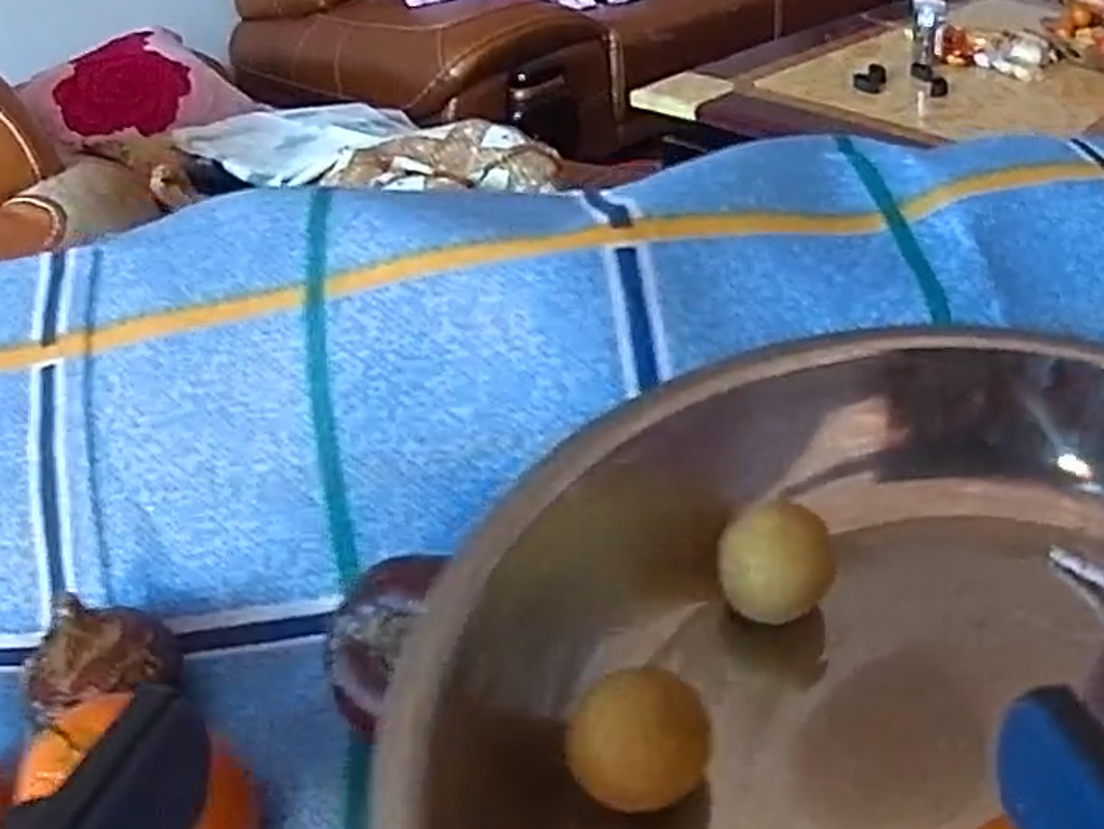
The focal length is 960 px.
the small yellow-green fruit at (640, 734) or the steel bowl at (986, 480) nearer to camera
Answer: That would be the small yellow-green fruit.
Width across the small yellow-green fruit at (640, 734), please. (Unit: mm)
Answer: About 27mm.
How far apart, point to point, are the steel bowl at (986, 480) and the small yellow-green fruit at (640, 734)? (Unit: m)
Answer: Approximately 0.118m.
